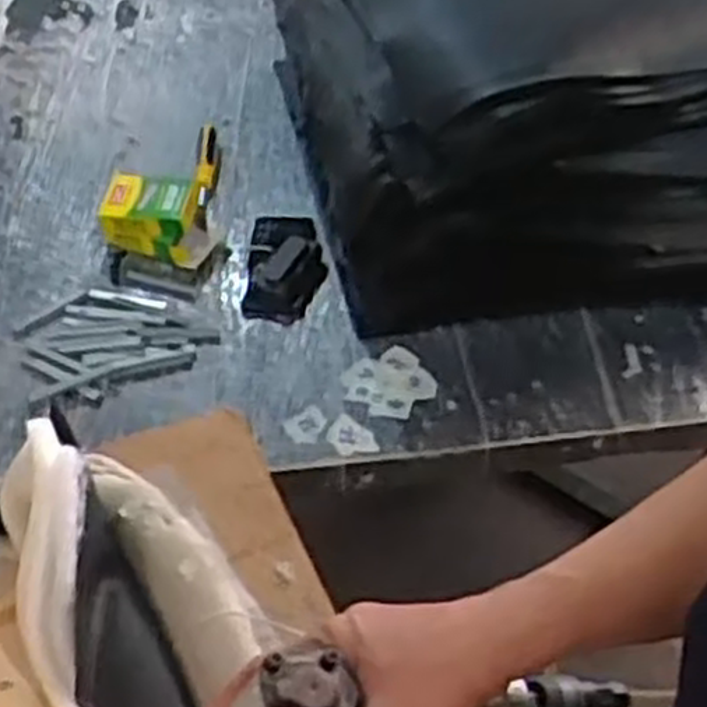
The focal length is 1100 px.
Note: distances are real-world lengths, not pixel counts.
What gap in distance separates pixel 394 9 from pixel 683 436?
0.570 meters

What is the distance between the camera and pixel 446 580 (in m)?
1.920

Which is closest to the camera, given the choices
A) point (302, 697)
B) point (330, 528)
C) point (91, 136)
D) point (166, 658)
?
point (302, 697)

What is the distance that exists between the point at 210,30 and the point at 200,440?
3.362 ft

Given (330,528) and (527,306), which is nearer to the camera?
(527,306)

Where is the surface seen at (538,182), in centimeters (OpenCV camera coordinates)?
(18.8, -17.3, 111.3)

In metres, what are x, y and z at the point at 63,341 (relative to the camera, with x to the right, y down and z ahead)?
(-0.346, -0.014, 1.324)

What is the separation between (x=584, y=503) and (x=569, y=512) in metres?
0.038

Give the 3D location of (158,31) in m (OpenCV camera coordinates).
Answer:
(-0.302, -0.499, 1.723)

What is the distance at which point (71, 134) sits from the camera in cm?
157.7

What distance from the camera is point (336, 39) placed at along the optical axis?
4.250 ft

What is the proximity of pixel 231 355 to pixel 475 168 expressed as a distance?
1.287 ft

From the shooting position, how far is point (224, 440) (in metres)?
0.862

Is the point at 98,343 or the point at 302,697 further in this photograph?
the point at 98,343

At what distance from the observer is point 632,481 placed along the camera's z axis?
1.853 metres

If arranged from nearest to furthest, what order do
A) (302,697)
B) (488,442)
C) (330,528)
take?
(302,697), (488,442), (330,528)

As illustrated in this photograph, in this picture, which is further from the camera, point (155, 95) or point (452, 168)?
point (155, 95)

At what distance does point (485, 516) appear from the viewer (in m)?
1.874

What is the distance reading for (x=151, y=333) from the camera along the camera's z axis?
52.25 inches

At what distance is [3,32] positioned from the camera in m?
1.750

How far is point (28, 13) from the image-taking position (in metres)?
1.763

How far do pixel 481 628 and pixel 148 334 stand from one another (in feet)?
2.822

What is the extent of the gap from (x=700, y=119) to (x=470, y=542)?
95.4cm
